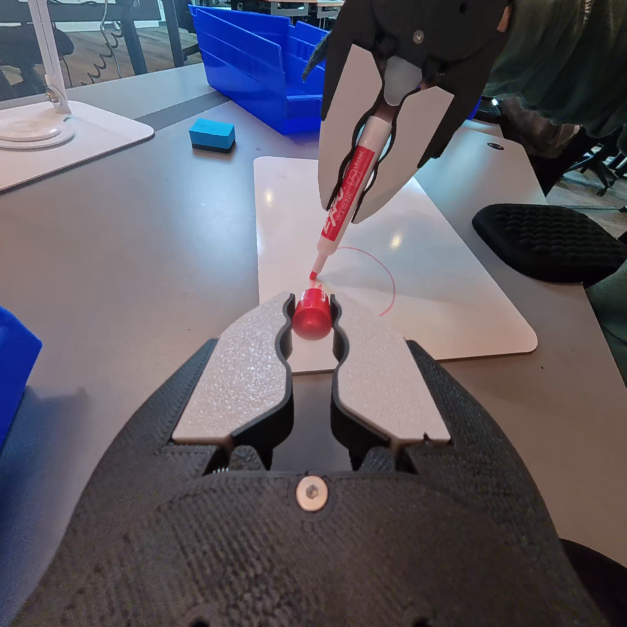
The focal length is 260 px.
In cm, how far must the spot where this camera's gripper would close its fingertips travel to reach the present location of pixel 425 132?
13.1

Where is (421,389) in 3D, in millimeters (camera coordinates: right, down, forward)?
(31, 22, 76)

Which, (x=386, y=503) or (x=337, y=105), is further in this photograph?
(x=337, y=105)

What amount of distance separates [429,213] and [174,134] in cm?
36.4

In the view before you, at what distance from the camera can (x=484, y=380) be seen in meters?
0.19

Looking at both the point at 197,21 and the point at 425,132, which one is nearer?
the point at 425,132

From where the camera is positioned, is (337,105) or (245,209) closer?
(337,105)

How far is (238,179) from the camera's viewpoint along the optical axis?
318mm

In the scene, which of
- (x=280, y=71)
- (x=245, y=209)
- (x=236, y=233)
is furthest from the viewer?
(x=280, y=71)

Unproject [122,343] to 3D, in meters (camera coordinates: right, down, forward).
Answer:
(-0.124, 0.019, 0.171)

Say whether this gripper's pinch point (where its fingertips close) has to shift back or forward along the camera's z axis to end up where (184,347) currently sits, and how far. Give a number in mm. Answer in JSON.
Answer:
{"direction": "forward", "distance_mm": 30}

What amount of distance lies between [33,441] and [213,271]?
14.4cm

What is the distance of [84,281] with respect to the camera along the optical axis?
7.70 inches

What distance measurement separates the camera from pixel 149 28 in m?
3.66

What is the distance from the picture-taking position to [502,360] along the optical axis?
0.674 feet

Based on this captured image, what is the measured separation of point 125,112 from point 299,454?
52.6 centimetres

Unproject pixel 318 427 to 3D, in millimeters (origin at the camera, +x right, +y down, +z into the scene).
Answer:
(3, 67, 156)

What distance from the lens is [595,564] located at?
12.3cm

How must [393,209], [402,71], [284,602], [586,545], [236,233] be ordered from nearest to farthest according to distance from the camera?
[284,602]
[586,545]
[402,71]
[236,233]
[393,209]

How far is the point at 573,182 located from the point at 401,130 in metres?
3.65

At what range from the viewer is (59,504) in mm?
119

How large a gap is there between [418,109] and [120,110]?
1.504 feet

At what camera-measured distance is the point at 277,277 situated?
0.741 feet

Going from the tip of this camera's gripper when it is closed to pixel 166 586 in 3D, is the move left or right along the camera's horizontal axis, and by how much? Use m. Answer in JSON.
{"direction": "left", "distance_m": 0.022}

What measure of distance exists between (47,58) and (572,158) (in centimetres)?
124.8

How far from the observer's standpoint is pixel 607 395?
0.652ft

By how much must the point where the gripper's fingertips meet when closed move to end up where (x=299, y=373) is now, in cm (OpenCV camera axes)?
(-0.9, 4.8, 3.0)
